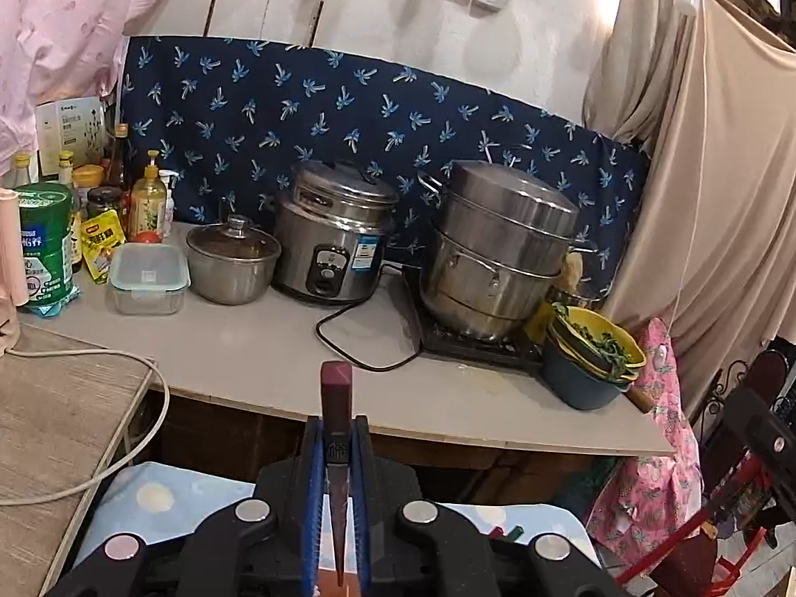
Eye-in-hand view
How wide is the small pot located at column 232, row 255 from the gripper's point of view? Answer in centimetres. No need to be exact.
That'd be about 18 centimetres.
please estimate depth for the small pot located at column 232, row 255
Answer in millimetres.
I'd say 762 millimetres.
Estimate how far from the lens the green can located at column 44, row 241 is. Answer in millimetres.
559 millimetres, roughly.
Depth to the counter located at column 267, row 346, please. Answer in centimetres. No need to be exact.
The depth is 72 centimetres.
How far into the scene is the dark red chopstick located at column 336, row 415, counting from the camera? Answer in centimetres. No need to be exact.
Around 11 centimetres.
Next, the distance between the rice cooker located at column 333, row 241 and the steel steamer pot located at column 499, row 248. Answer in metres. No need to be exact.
Close to 0.31 metres.
